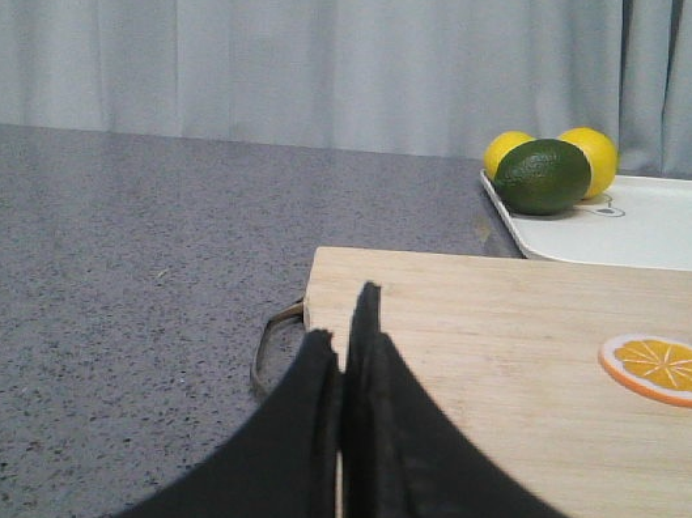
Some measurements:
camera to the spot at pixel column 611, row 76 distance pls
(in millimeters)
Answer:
The range from the camera to the spot at pixel column 611, row 76 is 719 millimeters.
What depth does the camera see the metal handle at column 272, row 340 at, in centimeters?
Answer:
The metal handle at column 272, row 340 appears at a camera distance of 33.5 centimeters.
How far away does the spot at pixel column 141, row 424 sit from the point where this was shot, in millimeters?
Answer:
In this image, the depth of the spot at pixel column 141, row 424 is roughly 265 millimeters.
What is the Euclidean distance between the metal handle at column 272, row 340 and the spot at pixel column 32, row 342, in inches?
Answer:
The Euclidean distance from the metal handle at column 272, row 340 to the spot at pixel column 32, row 342 measures 4.6 inches.
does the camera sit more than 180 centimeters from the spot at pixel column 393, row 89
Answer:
no
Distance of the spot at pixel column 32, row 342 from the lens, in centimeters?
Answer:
The spot at pixel column 32, row 342 lies at roughly 32.2 centimeters from the camera.
